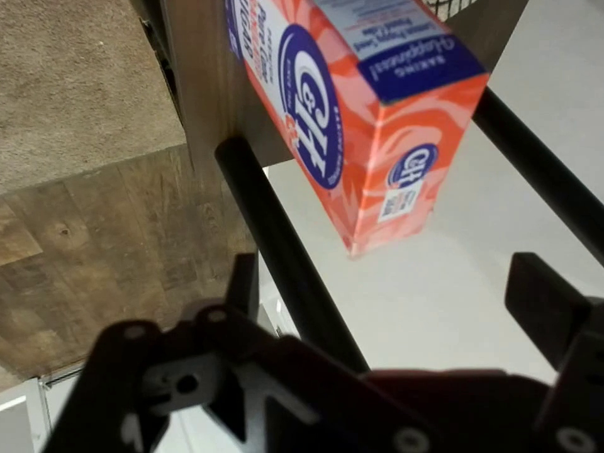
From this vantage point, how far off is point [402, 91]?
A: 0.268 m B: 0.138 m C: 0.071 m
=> B
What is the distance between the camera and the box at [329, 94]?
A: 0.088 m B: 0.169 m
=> B
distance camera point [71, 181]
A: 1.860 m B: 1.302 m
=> B
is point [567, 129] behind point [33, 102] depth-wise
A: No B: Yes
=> A
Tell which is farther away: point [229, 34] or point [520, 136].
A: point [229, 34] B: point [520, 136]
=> B
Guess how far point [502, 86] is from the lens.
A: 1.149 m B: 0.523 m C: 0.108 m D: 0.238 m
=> B
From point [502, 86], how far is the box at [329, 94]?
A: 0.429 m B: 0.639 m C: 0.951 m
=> A
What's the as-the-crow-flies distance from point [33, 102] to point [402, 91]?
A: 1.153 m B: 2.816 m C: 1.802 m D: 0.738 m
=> A
